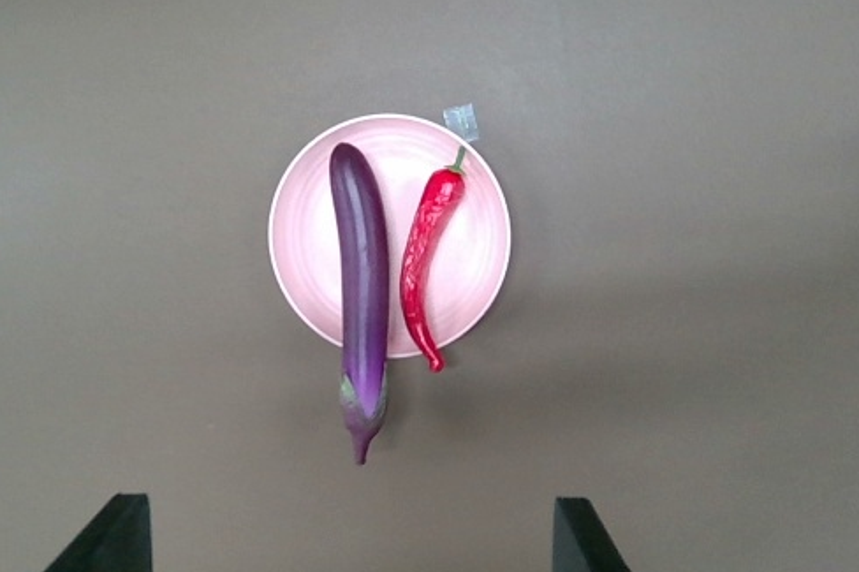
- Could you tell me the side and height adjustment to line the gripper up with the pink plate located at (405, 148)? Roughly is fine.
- Shift 16 mm right and 113 mm up.
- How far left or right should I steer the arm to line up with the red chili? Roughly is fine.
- Approximately 47 mm right.
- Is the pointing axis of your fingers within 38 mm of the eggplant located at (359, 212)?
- No.
